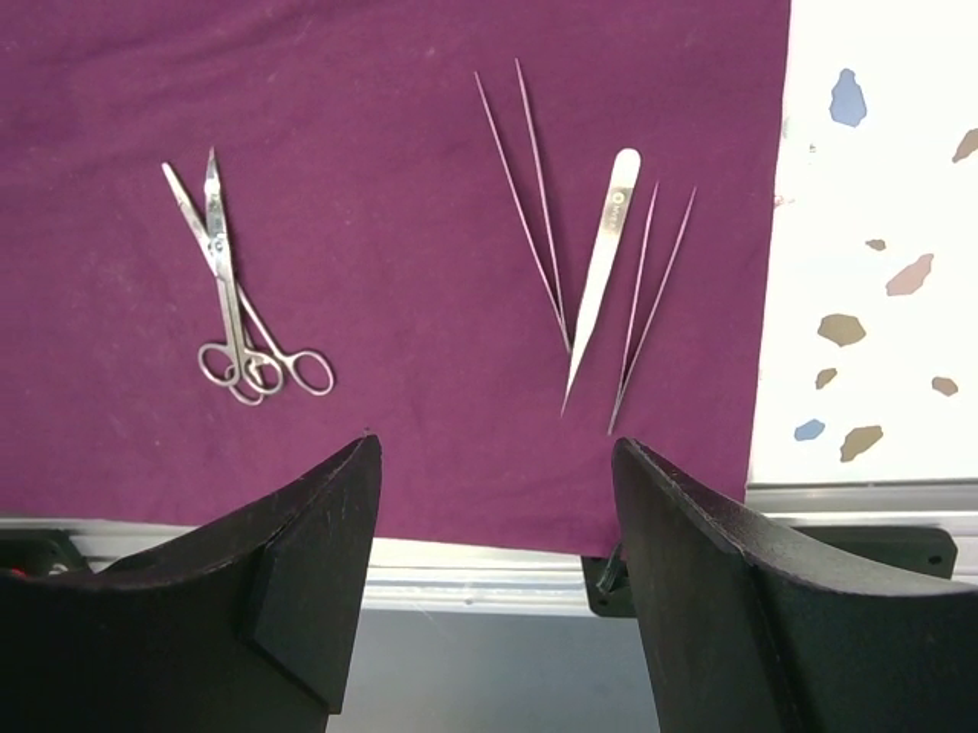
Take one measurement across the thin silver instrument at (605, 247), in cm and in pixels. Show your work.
Real span: about 12.4 cm
Edge pixels: (569, 394), (631, 148)
Apparent span = sqrt((631 - 569)^2 + (394 - 148)^2) = 254 px
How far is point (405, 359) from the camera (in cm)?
32.4
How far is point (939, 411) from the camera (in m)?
0.287
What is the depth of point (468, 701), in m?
0.484
